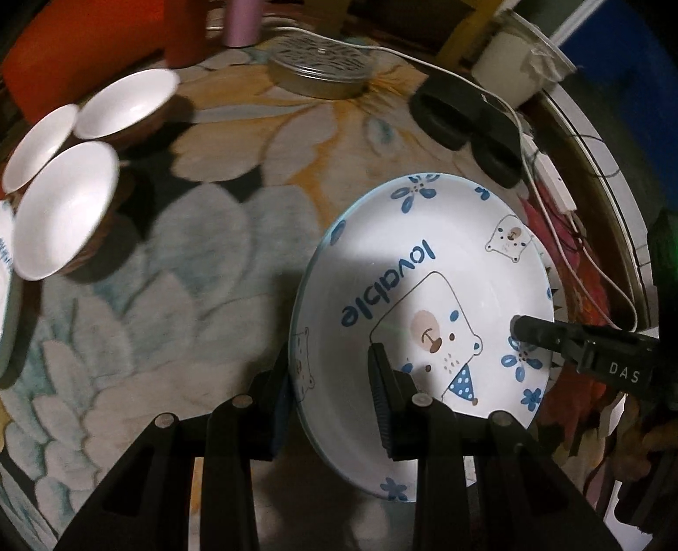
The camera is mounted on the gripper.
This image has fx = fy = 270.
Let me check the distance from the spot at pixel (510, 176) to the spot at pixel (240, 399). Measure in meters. 0.402 m
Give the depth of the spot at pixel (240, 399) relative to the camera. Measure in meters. 0.076 m
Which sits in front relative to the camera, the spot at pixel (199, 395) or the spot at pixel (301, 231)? The spot at pixel (199, 395)
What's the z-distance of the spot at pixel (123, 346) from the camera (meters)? 0.137 m
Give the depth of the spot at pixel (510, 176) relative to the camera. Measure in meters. 0.308 m
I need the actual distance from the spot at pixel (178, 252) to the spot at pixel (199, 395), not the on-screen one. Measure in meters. 0.102 m
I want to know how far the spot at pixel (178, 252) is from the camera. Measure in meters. 0.171 m
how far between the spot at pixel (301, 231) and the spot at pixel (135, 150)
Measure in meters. 0.188 m
